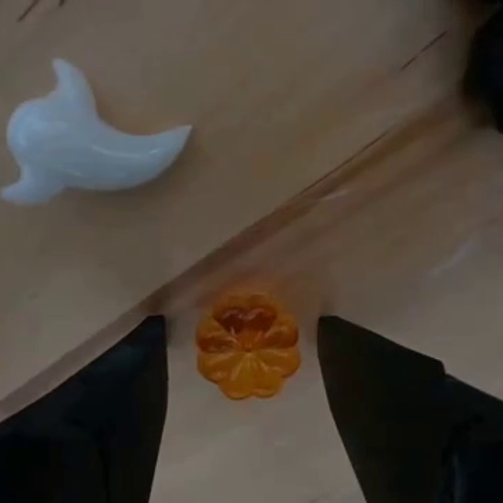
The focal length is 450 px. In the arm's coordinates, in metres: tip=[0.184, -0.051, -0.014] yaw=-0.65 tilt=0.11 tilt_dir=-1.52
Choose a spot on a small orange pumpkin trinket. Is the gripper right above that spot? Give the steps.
Small orange pumpkin trinket: pixel (246, 343)
Going straight down, the gripper lands at: (252, 334)
Error right in the image ≈ -0.003 m
Error up in the image ≈ 0.004 m
Image right, in the arm's axes = (cos(yaw), sin(yaw)) = (cos(-0.65), sin(-0.65)) = (0.796, -0.605)
Image up, in the arm's axes = (-sin(yaw), cos(yaw)) = (0.605, 0.796)
Move = error right × image right + error up × image up = -0.003 × (0.796, -0.605) + 0.004 × (0.605, 0.796) = (0.000, 0.005) m
New position = tip + move = (0.184, -0.051) + (0.000, 0.005) = (0.184, -0.046) m
Distance to move = √(0.000² + 0.005²) = 0.005 m
Lined up (within 0.02 m)? 0.005 < 0.02, so yes
